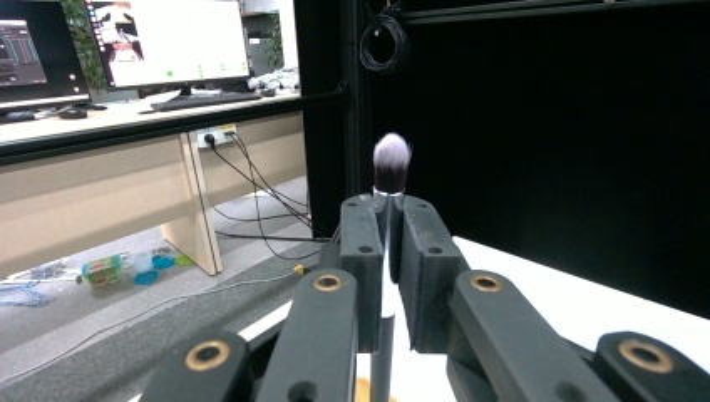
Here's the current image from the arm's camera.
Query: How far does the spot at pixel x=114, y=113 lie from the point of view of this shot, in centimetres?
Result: ~131.3 centimetres
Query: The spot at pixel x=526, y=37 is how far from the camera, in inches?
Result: ~38.2 inches
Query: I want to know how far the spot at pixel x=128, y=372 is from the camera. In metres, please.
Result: ~1.187 metres
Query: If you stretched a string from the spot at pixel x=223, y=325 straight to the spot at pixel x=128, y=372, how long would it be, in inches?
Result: ~12.8 inches
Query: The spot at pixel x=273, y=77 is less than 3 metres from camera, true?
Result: Yes
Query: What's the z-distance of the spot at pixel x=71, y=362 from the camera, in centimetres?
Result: ~123.0 centimetres
